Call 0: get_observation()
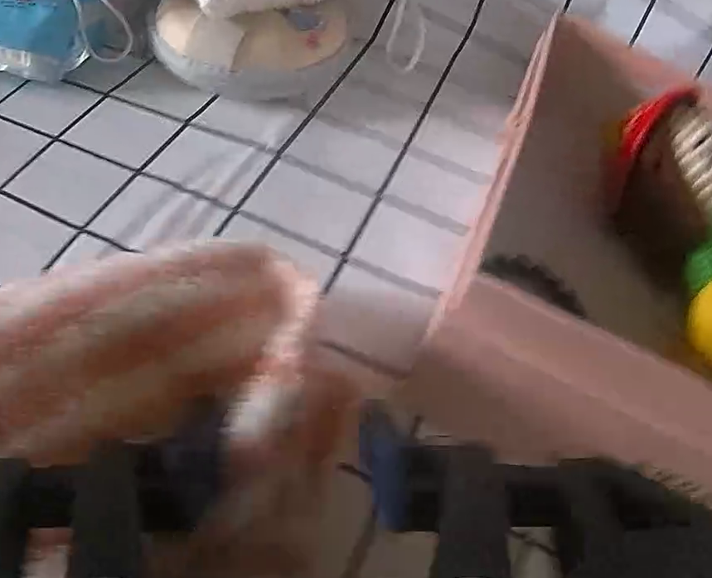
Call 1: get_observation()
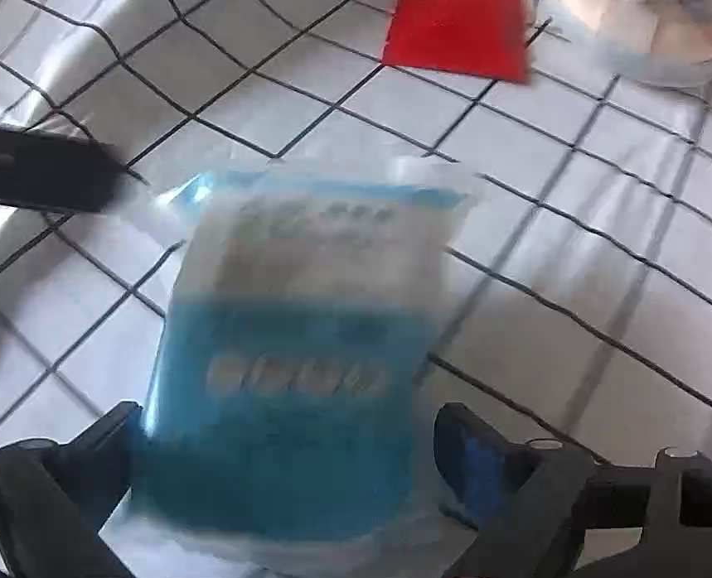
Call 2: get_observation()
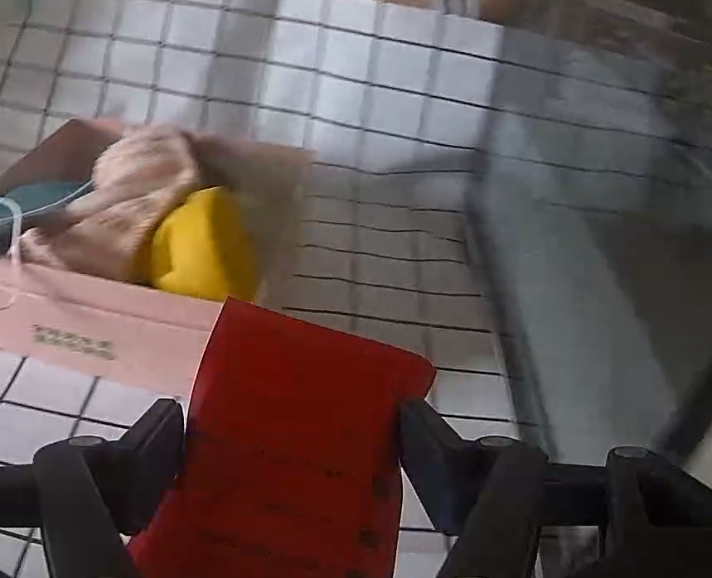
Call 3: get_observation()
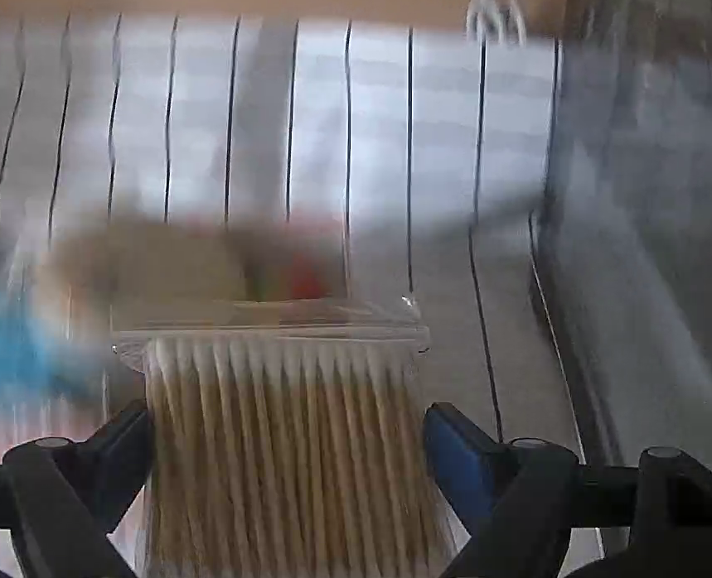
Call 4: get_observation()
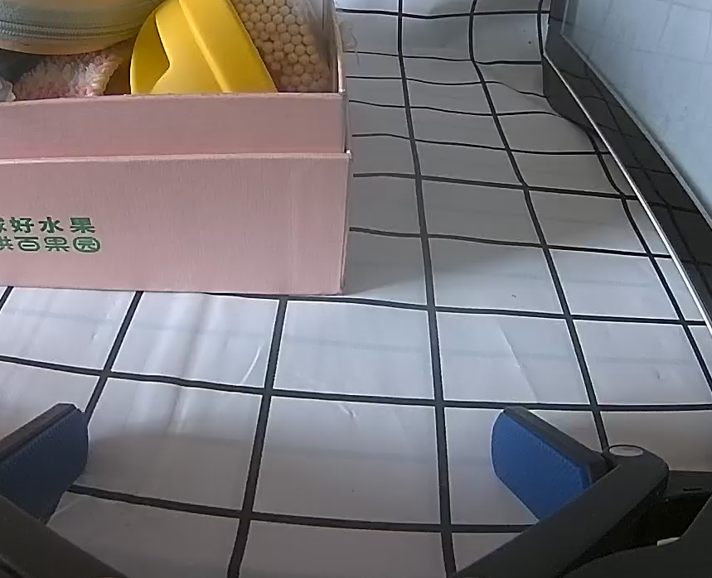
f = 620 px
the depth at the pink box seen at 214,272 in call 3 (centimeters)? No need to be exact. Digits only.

28

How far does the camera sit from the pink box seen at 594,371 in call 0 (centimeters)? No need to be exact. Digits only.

15

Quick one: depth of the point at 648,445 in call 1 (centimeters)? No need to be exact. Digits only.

18

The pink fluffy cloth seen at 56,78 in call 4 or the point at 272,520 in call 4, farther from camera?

pink fluffy cloth seen at 56,78 in call 4

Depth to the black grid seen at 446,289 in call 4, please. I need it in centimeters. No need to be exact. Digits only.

20

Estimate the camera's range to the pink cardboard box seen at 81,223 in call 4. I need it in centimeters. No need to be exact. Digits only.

17

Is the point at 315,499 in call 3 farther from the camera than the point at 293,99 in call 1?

No

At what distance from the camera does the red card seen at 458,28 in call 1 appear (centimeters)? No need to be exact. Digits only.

29

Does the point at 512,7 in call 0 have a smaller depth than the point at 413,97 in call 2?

Yes

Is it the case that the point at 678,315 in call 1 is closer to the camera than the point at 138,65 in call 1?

Yes

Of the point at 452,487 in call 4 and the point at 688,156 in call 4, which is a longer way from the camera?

point at 688,156 in call 4

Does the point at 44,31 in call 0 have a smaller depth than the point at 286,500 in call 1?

No

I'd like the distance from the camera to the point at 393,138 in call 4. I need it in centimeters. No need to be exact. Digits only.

28

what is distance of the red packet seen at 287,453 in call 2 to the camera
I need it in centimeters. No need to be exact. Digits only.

12

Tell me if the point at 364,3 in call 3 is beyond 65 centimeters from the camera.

No

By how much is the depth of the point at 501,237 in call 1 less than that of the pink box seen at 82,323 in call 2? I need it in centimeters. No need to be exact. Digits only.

6

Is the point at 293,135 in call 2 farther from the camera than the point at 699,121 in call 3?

Yes

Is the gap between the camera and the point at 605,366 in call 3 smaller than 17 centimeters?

No

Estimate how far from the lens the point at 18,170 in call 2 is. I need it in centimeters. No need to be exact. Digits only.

36

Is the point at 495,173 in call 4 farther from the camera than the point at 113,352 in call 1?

Yes

